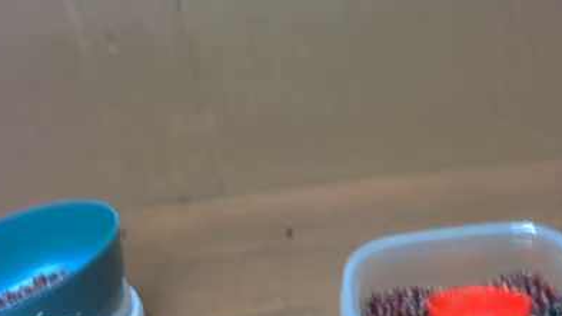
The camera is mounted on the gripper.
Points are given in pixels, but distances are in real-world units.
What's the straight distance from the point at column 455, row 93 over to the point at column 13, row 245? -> The actual distance between the point at column 455, row 93 and the point at column 13, row 245 is close to 50.6 cm.
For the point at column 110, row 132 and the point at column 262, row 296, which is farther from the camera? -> As for the point at column 110, row 132 and the point at column 262, row 296, the farther away is the point at column 110, row 132.
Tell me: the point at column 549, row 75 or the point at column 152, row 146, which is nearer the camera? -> Comparing how far the point at column 549, row 75 and the point at column 152, row 146 are from the camera, the nearer is the point at column 549, row 75.
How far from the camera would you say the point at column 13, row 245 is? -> The point at column 13, row 245 is at a depth of 44.4 cm.
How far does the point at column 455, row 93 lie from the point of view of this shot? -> In this image, the depth of the point at column 455, row 93 is roughly 56.8 cm.
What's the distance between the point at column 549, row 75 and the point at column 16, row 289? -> As the crow flies, the point at column 549, row 75 to the point at column 16, row 289 is 62.0 cm.
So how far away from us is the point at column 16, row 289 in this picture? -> From the viewpoint of this photo, the point at column 16, row 289 is 43.6 cm away.
